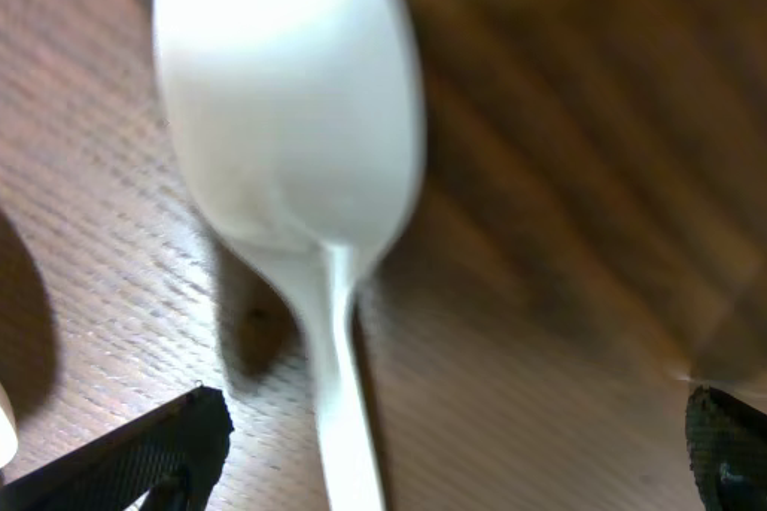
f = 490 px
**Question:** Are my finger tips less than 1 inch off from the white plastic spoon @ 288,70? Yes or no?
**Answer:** No

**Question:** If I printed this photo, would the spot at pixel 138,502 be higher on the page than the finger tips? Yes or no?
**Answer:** No

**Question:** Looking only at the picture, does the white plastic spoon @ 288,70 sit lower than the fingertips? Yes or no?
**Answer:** No

